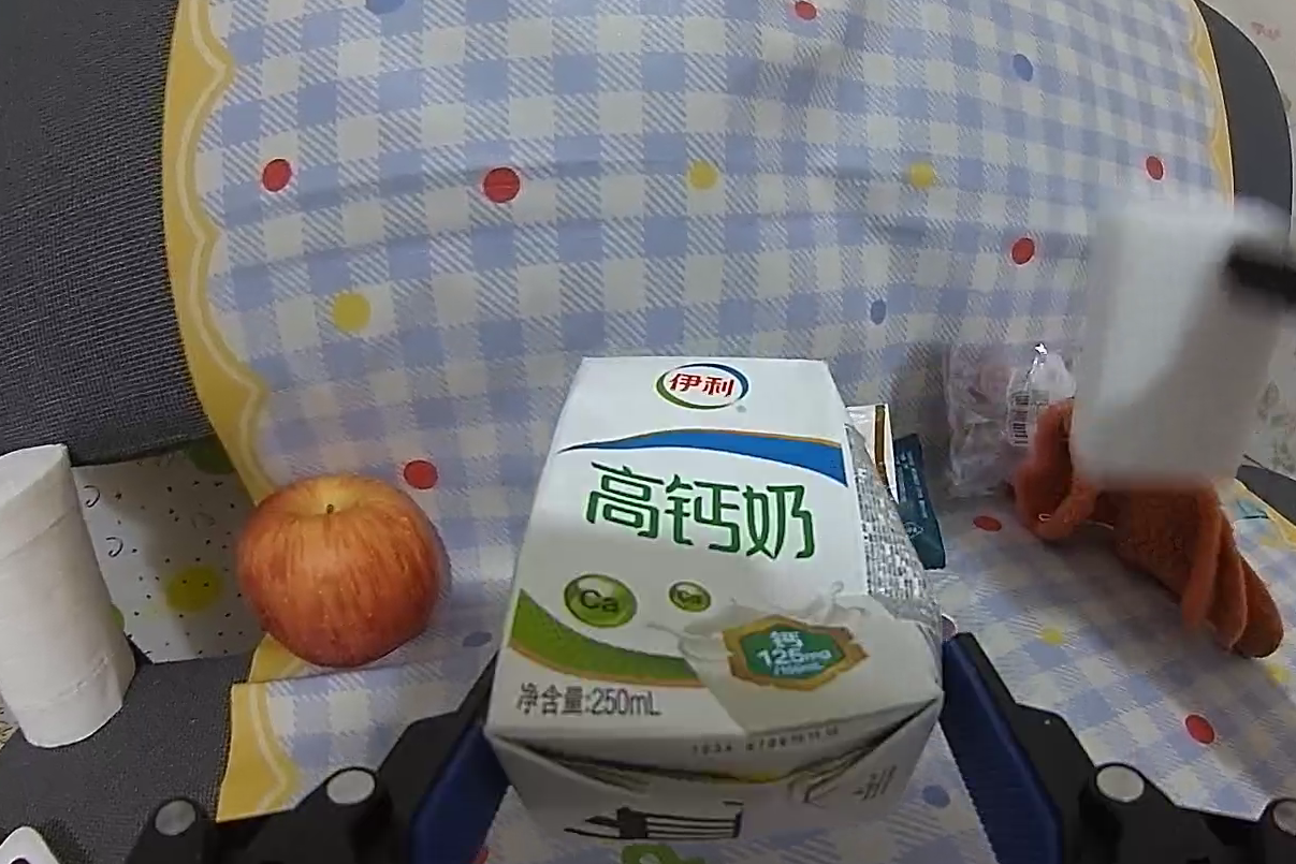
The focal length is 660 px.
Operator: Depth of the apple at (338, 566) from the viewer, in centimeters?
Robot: ~19.8cm
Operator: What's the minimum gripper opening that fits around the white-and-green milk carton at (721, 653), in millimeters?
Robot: ~70mm
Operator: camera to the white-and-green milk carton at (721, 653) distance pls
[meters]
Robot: ~0.097m
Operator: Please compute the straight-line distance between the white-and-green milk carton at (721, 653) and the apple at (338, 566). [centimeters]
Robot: ~16.7cm
